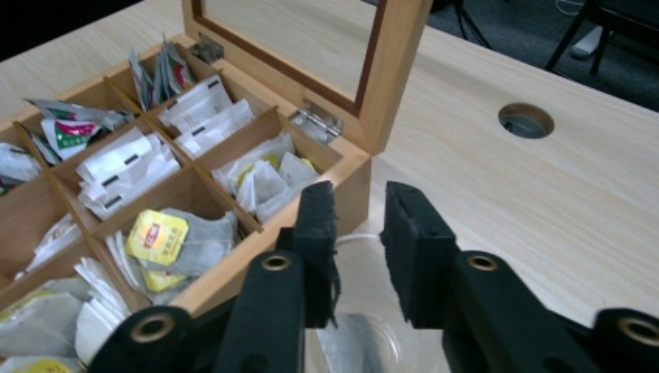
From the viewpoint of the camera, is the box at (334,115) to the right or left of the yellow tag at (159,230)? -> right
The yellow tag at (159,230) stays where it is. Does the box at (334,115) need to move up or down in the image to get there? -> down
With the gripper camera view in mind, would the yellow tag at (159,230) be narrower than 2.5 in? (yes/no) -> yes
